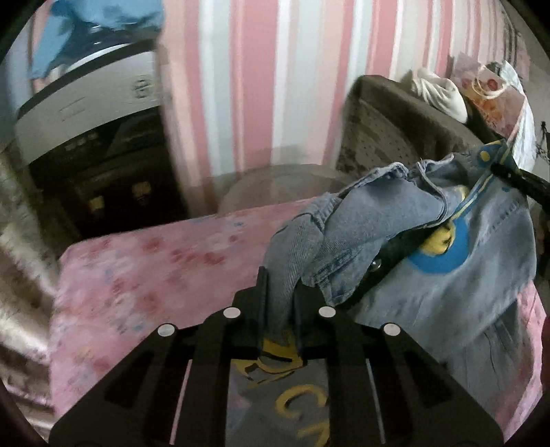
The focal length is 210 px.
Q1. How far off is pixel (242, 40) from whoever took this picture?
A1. ~45.7 centimeters.

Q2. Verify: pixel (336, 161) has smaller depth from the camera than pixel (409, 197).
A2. No.

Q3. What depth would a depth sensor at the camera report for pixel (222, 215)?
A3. ~34.0 centimeters.

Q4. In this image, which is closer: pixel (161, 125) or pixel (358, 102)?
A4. Pixel (161, 125).

